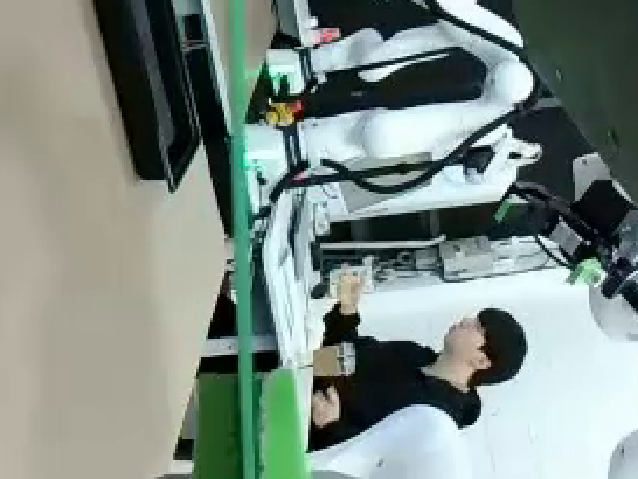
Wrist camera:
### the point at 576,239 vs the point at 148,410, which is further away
The point at 576,239 is more distant.

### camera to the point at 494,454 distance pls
3.862 m from the camera.

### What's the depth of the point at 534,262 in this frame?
Roughly 5.044 m.

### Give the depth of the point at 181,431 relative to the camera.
Its depth is about 0.724 m.

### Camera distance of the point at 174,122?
Around 0.766 m.

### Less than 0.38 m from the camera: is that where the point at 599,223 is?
no

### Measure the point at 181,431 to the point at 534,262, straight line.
Roughly 4.549 m in a straight line.

